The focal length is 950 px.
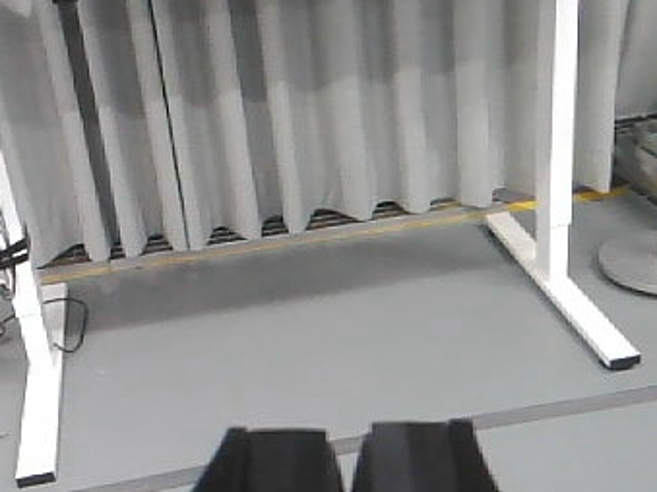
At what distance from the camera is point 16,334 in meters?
2.005

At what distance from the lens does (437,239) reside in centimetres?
227.2

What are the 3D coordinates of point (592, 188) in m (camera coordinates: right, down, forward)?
(0.672, -0.146, 2.437)

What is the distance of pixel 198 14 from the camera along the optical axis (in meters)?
2.049

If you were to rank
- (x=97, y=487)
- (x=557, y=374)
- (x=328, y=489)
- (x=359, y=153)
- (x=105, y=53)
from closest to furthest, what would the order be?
(x=328, y=489), (x=97, y=487), (x=557, y=374), (x=105, y=53), (x=359, y=153)

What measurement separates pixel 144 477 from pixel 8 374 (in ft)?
1.509

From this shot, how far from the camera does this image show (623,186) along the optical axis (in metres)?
2.441

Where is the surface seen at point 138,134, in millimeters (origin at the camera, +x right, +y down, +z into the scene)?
(-423, -248, 2141)

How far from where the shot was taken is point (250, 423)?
162.7 centimetres

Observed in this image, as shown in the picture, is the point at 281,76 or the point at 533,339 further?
the point at 281,76

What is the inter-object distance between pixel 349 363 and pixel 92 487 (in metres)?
0.525

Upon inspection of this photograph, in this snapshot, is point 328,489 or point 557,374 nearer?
point 328,489

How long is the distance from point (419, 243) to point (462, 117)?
31.7cm

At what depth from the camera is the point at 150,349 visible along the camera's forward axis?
6.306 ft

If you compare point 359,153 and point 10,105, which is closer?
point 10,105

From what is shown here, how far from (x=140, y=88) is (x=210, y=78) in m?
0.152

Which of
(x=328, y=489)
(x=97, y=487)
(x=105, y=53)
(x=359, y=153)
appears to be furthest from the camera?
(x=359, y=153)

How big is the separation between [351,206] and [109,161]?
0.578 metres

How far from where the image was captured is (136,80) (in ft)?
6.834

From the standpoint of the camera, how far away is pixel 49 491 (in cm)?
155.3

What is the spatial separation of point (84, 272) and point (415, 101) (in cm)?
86.4

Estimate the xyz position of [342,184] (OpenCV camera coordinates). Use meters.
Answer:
(0.032, -0.147, 2.298)

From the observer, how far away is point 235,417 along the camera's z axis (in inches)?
65.26
